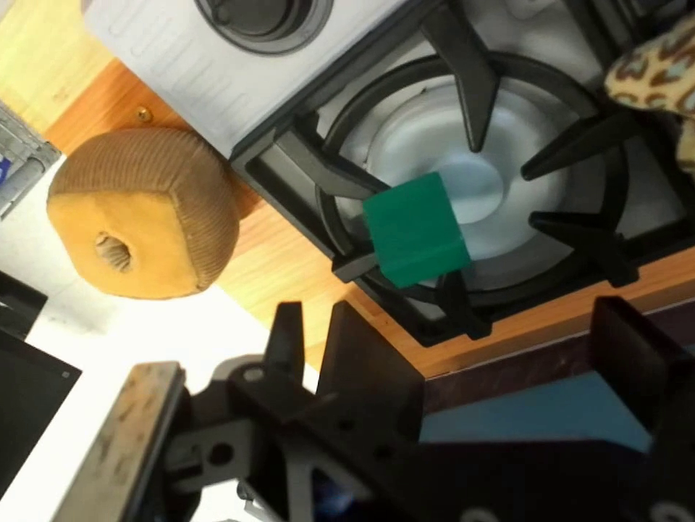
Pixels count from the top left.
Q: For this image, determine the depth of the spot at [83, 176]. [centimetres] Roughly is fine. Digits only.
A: 20
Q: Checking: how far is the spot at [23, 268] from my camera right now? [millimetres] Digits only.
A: 1223
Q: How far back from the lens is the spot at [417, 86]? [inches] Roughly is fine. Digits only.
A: 7
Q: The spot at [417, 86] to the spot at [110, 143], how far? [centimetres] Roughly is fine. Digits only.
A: 12
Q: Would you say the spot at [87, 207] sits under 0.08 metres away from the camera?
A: No
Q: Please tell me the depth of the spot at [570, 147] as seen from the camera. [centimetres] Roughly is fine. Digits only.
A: 17
